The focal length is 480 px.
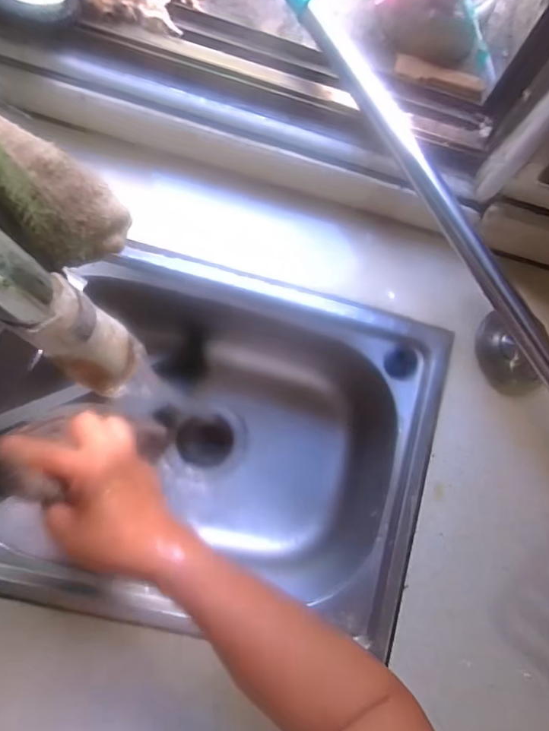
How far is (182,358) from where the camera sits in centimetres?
69.1

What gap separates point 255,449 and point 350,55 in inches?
18.58

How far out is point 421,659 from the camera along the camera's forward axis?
0.44m

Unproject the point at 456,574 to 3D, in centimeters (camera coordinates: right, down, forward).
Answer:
(18.9, 21.7, 46.4)

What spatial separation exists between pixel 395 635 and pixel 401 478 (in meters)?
0.15

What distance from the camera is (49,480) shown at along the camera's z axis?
0.35m

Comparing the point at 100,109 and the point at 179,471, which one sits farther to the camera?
the point at 179,471

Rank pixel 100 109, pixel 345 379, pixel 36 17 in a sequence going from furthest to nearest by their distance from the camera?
pixel 345 379 → pixel 100 109 → pixel 36 17

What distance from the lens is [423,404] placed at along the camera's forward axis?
19.72 inches

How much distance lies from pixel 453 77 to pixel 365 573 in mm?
527

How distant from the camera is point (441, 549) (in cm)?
46.9

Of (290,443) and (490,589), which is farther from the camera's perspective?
(290,443)

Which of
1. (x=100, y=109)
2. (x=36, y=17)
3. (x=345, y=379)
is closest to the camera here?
(x=36, y=17)

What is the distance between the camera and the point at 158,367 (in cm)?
68.9

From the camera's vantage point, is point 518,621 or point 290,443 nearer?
point 518,621

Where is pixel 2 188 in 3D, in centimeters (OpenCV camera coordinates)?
(-9.1, -5.9, 17.4)

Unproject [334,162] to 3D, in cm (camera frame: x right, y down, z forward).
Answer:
(6.5, -20.4, 49.5)

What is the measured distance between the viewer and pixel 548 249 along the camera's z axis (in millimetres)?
487

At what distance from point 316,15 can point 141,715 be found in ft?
2.14

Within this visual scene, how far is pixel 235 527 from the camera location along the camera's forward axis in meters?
0.65

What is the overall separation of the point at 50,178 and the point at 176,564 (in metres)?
0.25

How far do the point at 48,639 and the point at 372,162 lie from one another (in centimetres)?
54.7

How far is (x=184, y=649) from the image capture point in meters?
0.45
